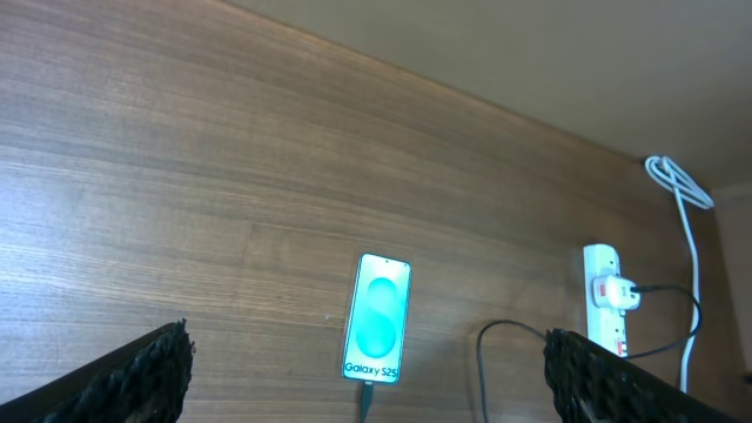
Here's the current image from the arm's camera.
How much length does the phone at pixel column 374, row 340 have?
14.4 cm

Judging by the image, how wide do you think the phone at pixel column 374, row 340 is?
7.0 cm

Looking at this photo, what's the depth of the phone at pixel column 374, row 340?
45.1 cm

